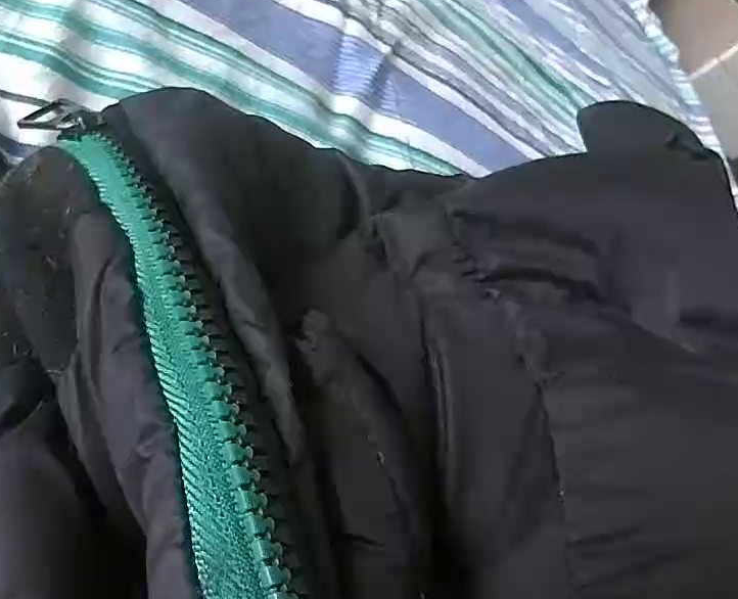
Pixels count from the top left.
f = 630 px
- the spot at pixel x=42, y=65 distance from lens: 6 in.
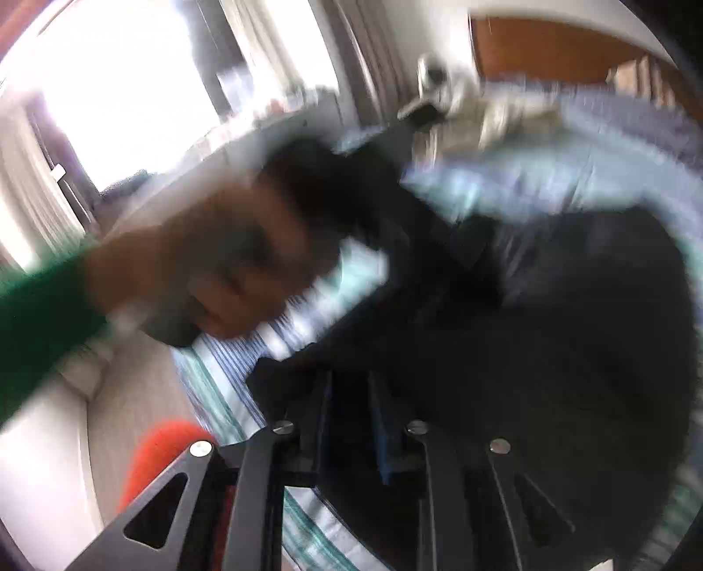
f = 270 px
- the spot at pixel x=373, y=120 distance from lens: 69 in.
